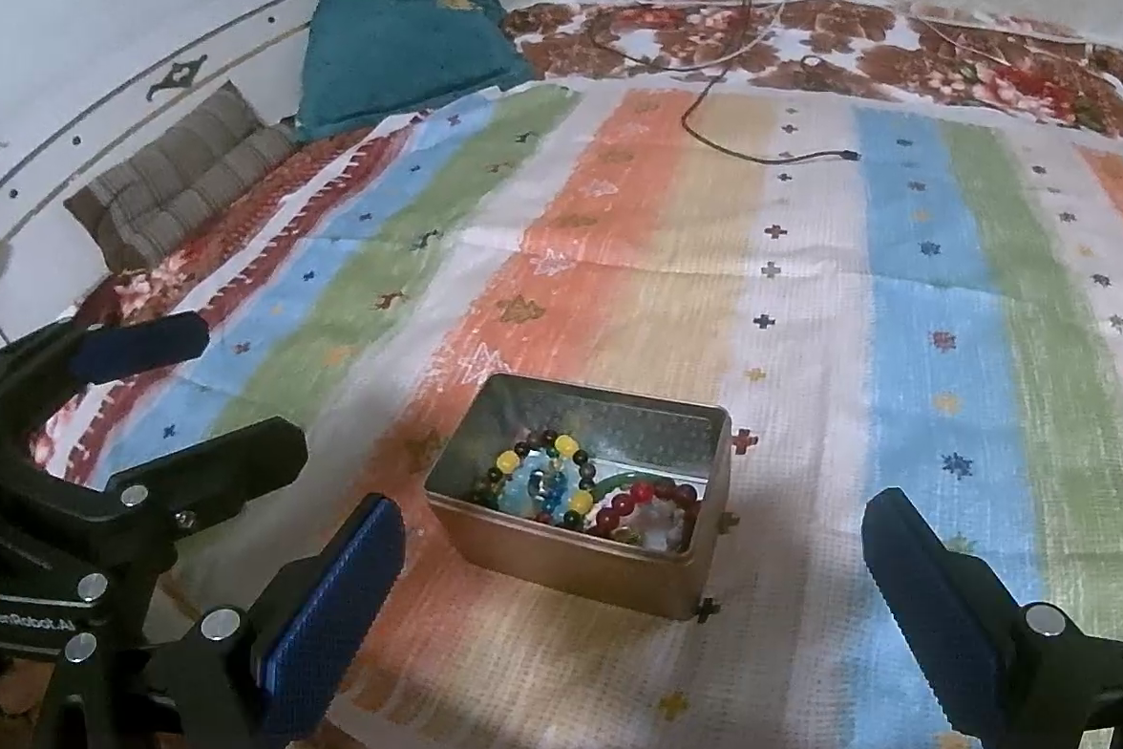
> Width of the open rectangular metal tin greater than 0.084 meters?
yes
> What's the distance to the striped cushion from the camera position in metres? Reply in plain English.
Approximately 0.672 meters.
> How far is the open rectangular metal tin from me, looking through this camera in metres? Reply in plain English.
About 0.271 meters from the camera.
